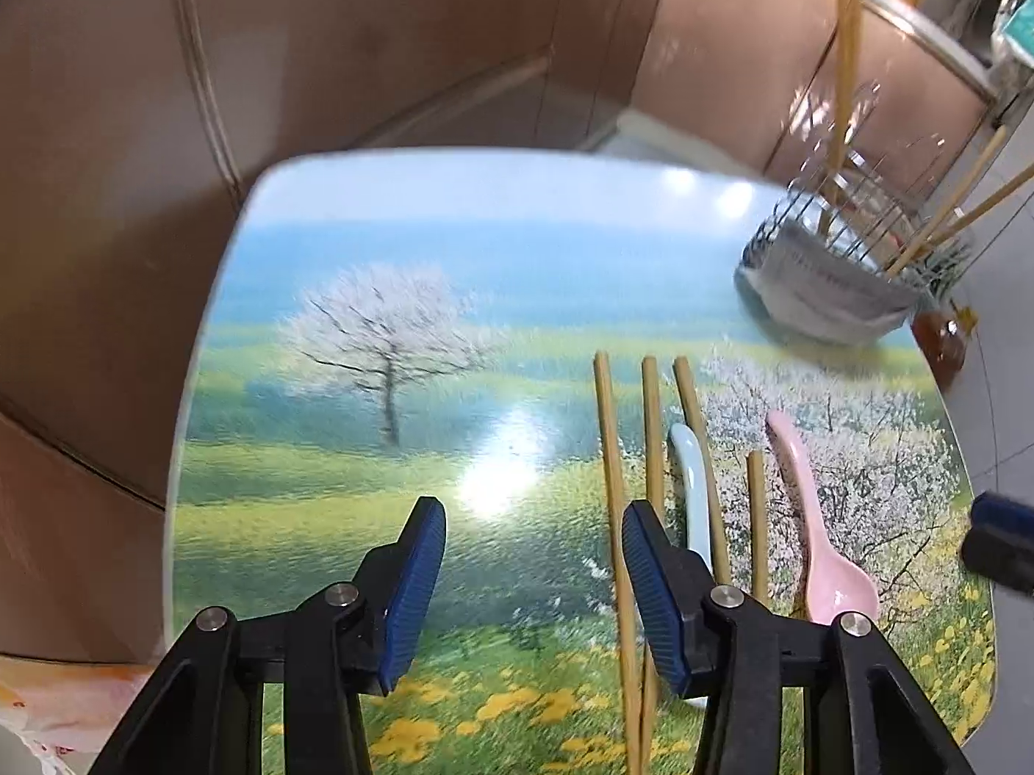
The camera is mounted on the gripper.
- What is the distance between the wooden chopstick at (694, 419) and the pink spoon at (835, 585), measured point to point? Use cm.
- Roughly 12.9 centimetres.
